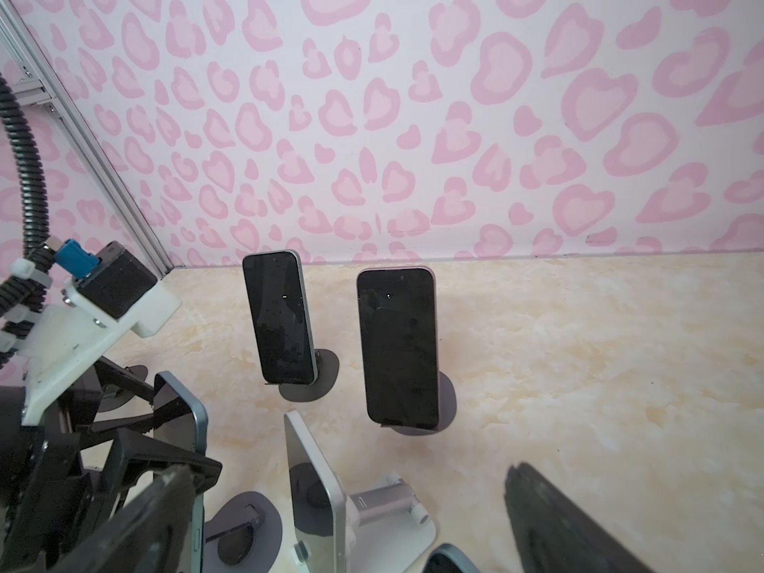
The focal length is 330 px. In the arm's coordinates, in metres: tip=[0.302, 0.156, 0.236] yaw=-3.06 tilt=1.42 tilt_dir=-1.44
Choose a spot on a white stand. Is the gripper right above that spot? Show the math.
White stand: pixel (393, 528)
Spot straight below the gripper: below the picture
Offset right in the picture ≈ -0.018 m
Offset up in the picture ≈ 0.074 m
Picture right, in the arm's axes = (cos(yaw), sin(yaw)) = (cos(-3.06), sin(-3.06)) = (-0.997, -0.082)
Picture up, in the arm's axes = (-sin(yaw), cos(yaw)) = (0.082, -0.997)
Move = offset right × picture right + offset up × picture up = -0.018 × (-0.997, -0.082) + 0.074 × (0.082, -0.997) = (0.024, -0.072) m
Target = tip + move = (0.302, 0.156) + (0.024, -0.072) = (0.326, 0.084) m
Length of the move = √(0.024² + (-0.072)²) = 0.076 m
Lined up (within 0.02 m)? 0.076 ≥ 0.02, so no
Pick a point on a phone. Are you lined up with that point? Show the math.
Phone: pixel (396, 291)
Spot straight below the gripper: below the picture
Offset right in the picture ≈ 0.027 m
Offset up in the picture ≈ 0.190 m
Picture right, in the arm's axes = (cos(yaw), sin(yaw)) = (cos(-3.06), sin(-3.06)) = (-0.997, -0.082)
Picture up, in the arm's axes = (-sin(yaw), cos(yaw)) = (0.082, -0.997)
Move = offset right × picture right + offset up × picture up = 0.027 × (-0.997, -0.082) + 0.190 × (0.082, -0.997) = (-0.011, -0.192) m
Target = tip + move = (0.302, 0.156) + (-0.011, -0.192) = (0.291, -0.036) m
Length of the move = √((-0.011)² + (-0.192)²) = 0.192 m
Lined up (within 0.02 m)? 0.192 ≥ 0.02, so no
